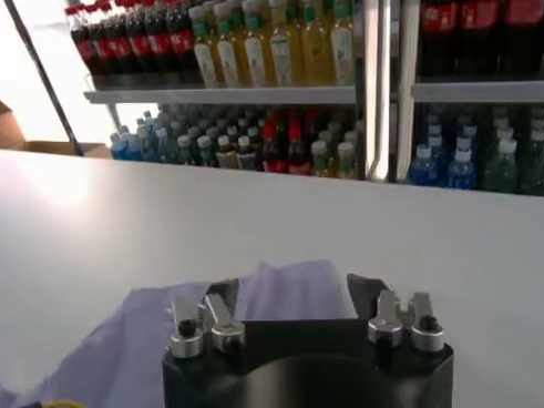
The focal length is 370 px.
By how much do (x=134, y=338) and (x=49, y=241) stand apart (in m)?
0.168

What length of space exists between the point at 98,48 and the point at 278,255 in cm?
106.1

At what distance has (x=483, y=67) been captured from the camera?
0.700m

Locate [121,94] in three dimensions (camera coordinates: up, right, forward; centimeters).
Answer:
(32.2, -44.4, 110.3)

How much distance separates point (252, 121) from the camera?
114.4 cm

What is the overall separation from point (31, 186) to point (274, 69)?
60.5cm

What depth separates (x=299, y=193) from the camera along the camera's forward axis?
0.329m

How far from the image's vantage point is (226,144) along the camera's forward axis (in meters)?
1.050

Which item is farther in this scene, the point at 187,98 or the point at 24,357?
the point at 187,98

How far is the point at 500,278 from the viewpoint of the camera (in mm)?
214

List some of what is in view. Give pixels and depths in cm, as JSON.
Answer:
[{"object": "sleeve", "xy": [288, 288], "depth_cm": 23.8}]

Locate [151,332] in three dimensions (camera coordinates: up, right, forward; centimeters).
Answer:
(-7.9, -7.5, 22.9)

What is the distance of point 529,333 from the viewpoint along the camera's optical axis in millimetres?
183

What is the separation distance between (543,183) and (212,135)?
2.787ft

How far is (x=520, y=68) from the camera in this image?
2.207 feet

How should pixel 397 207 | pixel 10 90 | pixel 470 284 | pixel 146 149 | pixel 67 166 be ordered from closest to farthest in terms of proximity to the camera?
1. pixel 470 284
2. pixel 397 207
3. pixel 67 166
4. pixel 146 149
5. pixel 10 90

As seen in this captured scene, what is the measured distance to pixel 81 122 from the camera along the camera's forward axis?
2268mm

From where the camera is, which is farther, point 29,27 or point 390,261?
point 29,27
